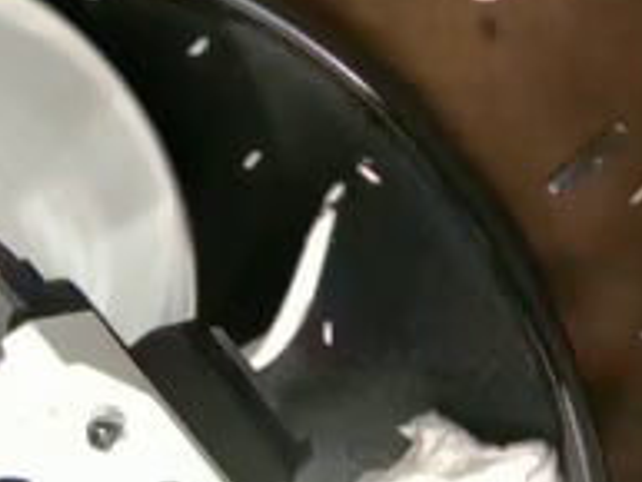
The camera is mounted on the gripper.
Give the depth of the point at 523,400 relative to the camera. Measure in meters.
~0.301 m

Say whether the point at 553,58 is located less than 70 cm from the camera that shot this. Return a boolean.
True

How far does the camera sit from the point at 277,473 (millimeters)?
~212 mm

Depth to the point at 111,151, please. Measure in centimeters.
~33.4 cm

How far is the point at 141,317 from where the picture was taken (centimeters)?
~33.7 cm

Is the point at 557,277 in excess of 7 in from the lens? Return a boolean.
True

